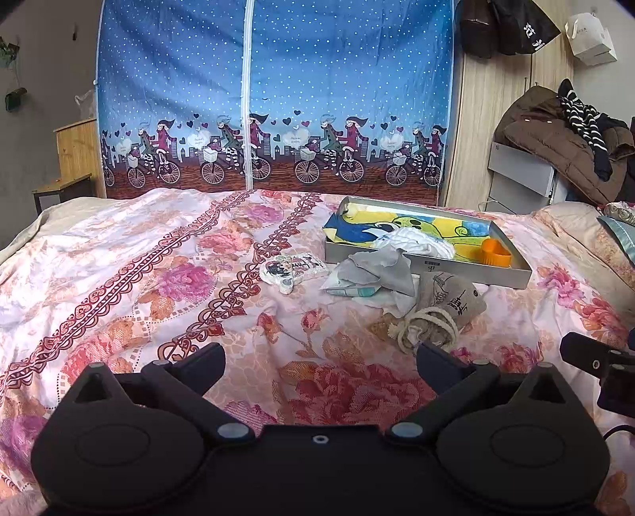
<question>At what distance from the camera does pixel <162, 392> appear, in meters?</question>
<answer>~0.073 m</answer>
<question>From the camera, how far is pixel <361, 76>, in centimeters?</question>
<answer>~102.3 cm</answer>
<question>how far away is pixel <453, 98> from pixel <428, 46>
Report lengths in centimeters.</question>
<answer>~27.6 cm</answer>
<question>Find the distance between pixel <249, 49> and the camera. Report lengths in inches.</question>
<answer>~35.5 in</answer>
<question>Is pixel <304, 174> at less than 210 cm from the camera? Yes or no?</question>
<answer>Yes</answer>
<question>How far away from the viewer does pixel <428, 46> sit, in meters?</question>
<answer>~0.969 m</answer>
